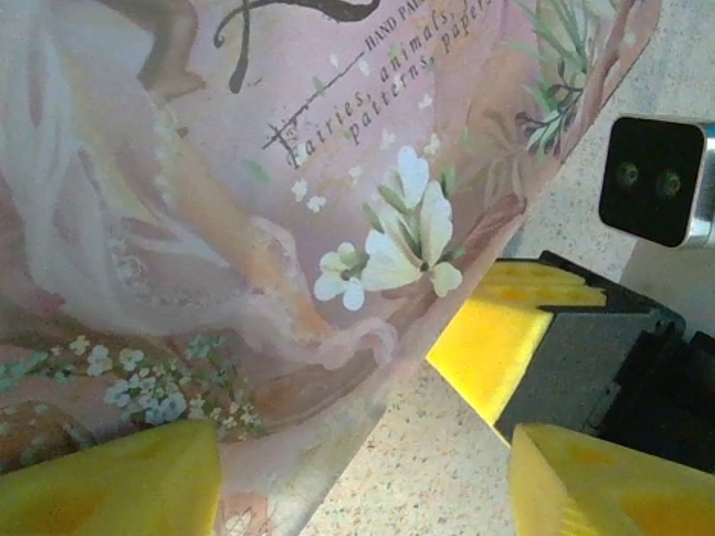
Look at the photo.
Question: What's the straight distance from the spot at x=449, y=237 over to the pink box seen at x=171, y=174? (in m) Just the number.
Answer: 0.062

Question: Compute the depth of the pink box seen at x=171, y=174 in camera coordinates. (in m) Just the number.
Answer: 0.085

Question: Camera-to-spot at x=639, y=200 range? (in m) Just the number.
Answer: 0.204

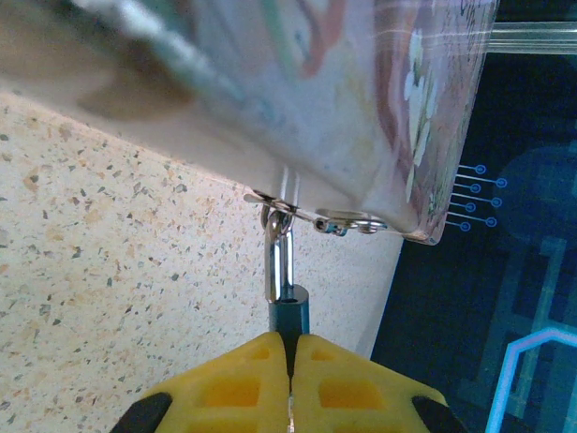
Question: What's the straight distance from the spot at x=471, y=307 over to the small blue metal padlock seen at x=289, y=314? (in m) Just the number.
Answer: 0.645

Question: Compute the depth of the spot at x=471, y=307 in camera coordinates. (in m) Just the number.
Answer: 0.633

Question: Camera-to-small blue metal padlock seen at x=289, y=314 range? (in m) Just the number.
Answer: 0.089

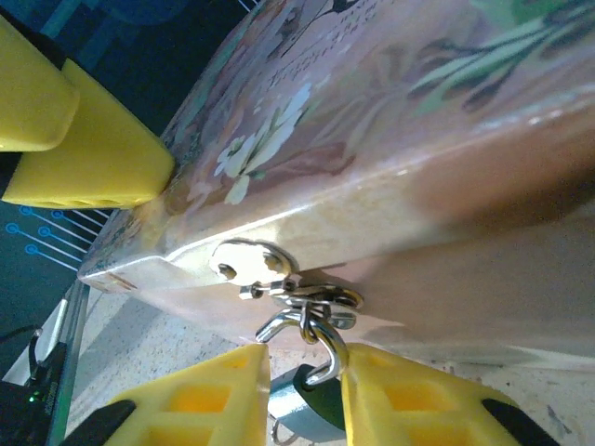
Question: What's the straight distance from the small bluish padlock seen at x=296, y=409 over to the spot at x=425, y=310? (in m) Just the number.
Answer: 0.044

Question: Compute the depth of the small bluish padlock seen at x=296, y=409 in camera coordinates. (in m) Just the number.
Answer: 0.097

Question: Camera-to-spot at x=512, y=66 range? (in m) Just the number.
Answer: 0.044

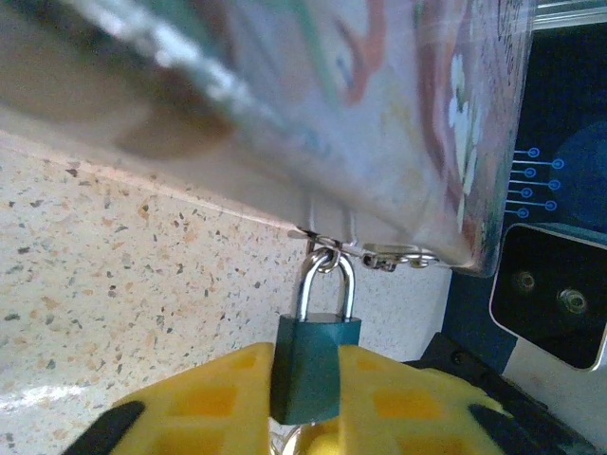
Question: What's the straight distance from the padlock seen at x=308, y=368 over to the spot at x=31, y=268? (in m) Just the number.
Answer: 0.070

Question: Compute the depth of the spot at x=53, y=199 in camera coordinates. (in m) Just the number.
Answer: 0.089

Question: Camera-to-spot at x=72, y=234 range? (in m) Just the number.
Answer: 0.094

